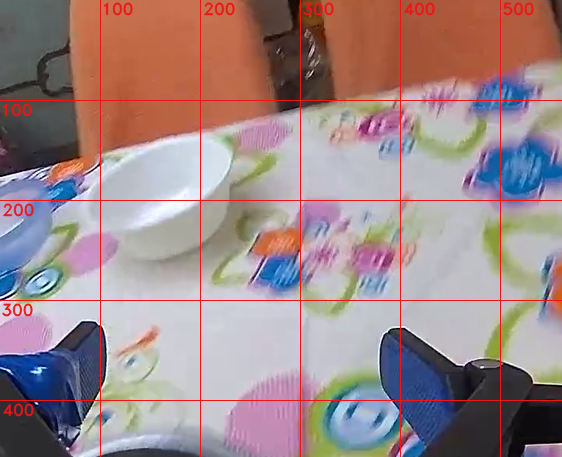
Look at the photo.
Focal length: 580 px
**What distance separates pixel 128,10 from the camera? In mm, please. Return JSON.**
{"result_mm": 937}

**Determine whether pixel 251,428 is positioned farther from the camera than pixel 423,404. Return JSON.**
{"result": true}

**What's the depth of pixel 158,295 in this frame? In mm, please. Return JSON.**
{"result_mm": 392}

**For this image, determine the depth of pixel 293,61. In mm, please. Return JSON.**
{"result_mm": 1157}

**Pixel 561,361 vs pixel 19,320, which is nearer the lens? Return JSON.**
{"result": "pixel 561,361"}

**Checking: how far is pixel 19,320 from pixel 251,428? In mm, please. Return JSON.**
{"result_mm": 219}

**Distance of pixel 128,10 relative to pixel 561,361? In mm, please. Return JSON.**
{"result_mm": 899}

